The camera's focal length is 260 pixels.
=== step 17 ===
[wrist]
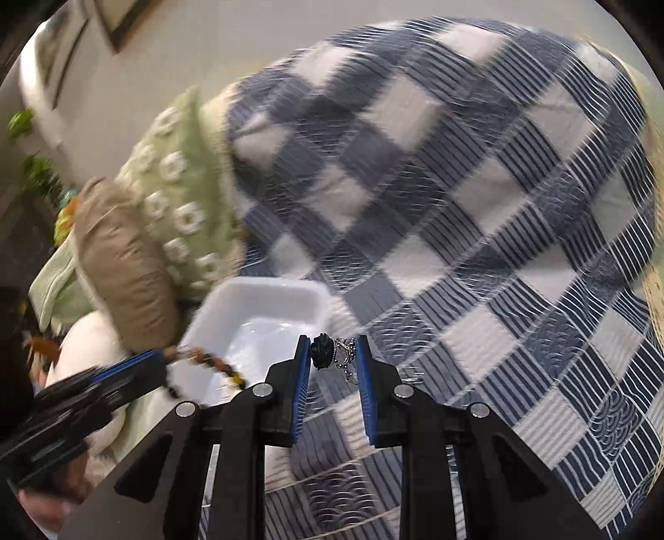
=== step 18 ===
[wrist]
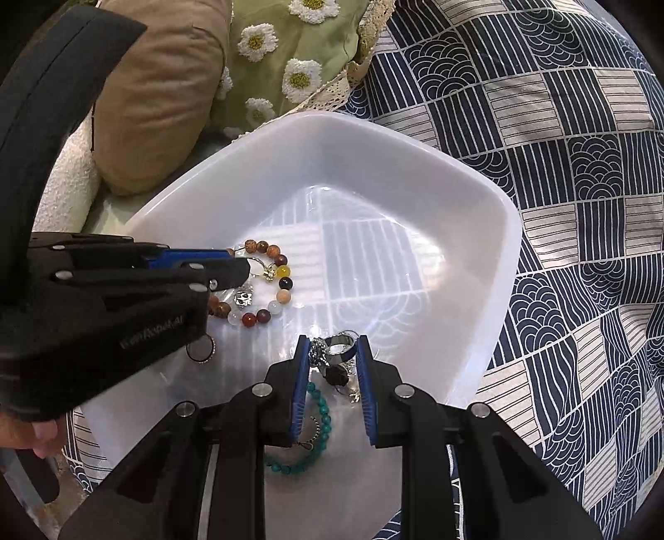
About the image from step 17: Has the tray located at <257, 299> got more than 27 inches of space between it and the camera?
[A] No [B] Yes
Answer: A
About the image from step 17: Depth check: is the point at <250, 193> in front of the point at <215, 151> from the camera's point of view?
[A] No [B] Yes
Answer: A
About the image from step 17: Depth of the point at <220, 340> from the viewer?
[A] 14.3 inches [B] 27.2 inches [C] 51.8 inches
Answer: A
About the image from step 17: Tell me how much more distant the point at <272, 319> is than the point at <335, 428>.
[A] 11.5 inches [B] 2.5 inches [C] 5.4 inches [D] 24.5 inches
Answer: C
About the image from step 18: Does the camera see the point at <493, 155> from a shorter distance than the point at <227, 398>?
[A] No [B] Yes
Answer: A
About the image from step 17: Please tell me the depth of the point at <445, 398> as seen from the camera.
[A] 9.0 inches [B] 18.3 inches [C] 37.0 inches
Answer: A
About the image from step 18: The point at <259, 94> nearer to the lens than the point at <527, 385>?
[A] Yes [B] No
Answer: B
